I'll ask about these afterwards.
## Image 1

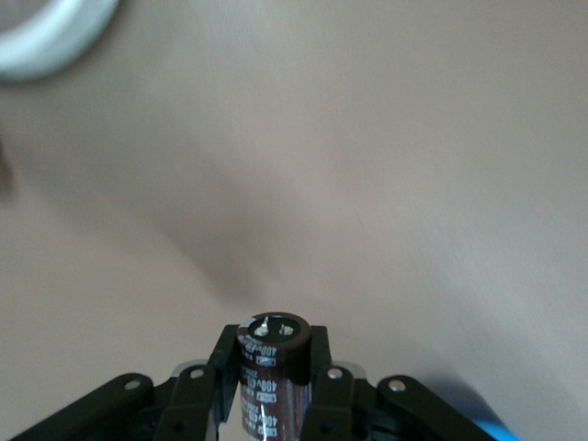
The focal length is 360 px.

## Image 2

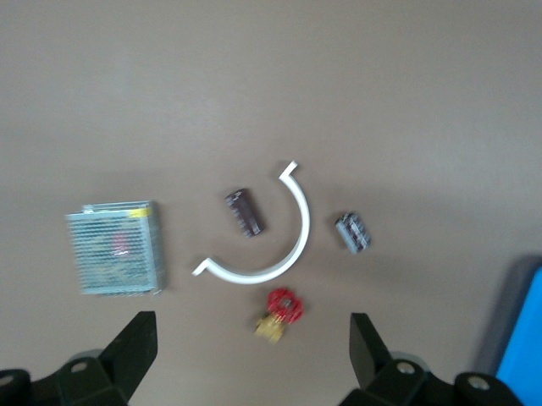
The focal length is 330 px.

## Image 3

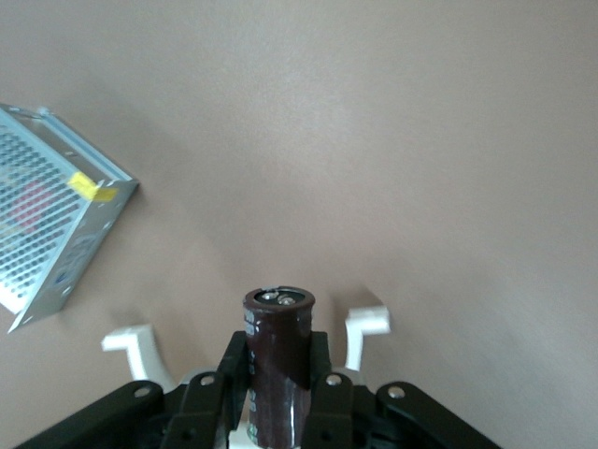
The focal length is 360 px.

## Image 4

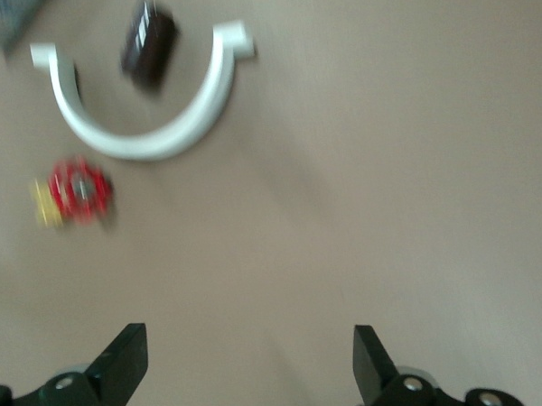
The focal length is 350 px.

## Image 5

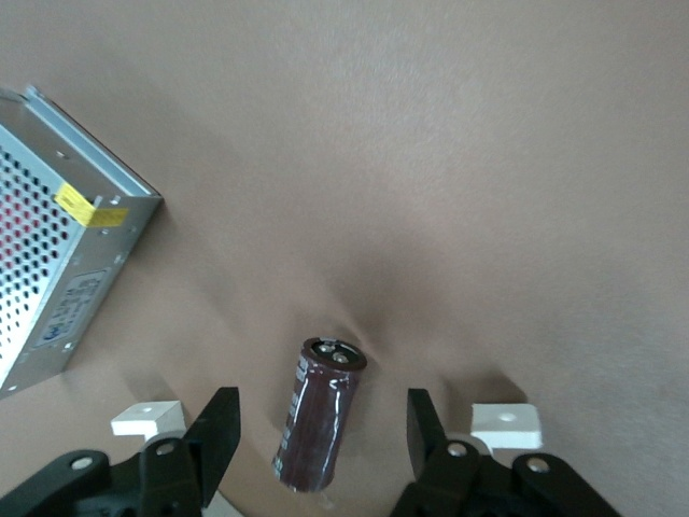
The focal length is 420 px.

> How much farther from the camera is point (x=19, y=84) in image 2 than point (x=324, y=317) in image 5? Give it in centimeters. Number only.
23.0
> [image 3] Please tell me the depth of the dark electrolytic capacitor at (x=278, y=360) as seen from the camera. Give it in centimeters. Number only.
14.0
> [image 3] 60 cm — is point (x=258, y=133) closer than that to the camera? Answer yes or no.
yes
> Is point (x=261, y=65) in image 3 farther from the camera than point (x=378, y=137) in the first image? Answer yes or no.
yes
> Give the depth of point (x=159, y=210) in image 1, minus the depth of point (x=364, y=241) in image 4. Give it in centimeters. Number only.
-6.0
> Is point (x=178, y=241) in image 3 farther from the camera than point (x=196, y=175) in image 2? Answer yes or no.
no
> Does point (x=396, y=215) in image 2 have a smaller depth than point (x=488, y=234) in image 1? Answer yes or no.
no
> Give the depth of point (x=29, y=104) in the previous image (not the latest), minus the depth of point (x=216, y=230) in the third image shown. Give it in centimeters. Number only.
8.3
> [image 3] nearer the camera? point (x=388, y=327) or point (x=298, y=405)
point (x=298, y=405)
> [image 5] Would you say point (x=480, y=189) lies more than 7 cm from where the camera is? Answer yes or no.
yes
